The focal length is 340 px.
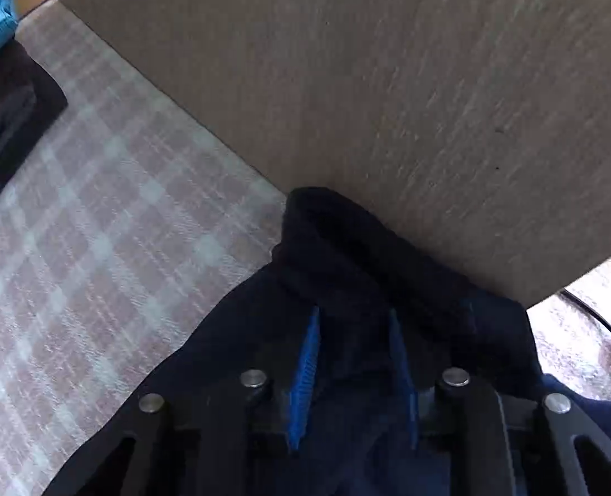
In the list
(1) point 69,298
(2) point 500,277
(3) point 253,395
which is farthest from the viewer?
(1) point 69,298

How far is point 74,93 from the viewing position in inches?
7.59

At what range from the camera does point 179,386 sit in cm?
12.7

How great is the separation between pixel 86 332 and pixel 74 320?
10mm

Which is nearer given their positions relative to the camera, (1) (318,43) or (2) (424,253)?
(1) (318,43)

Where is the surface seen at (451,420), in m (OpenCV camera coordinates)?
(0.033, 0.041, 0.068)

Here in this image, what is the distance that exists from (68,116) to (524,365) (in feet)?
0.97

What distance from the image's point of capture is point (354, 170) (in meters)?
0.12

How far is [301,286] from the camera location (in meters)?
0.14

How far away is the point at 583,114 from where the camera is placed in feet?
0.18

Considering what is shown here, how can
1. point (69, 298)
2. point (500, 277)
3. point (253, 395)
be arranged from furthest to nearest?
point (69, 298) → point (500, 277) → point (253, 395)

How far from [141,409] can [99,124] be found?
0.18 metres

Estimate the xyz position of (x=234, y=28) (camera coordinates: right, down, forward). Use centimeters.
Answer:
(-3.1, -8.5, 11.3)

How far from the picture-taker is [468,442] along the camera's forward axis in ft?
0.18

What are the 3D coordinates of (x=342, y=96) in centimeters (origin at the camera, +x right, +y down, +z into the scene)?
(1.1, -4.9, 10.3)

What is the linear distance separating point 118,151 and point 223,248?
92mm

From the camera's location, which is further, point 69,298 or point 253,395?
point 69,298

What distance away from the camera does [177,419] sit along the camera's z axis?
0.242 ft

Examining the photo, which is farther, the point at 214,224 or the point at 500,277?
the point at 214,224

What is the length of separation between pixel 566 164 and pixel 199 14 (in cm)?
15.0

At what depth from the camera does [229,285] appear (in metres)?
0.15

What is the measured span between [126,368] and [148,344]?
0.057ft

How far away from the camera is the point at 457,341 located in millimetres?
116
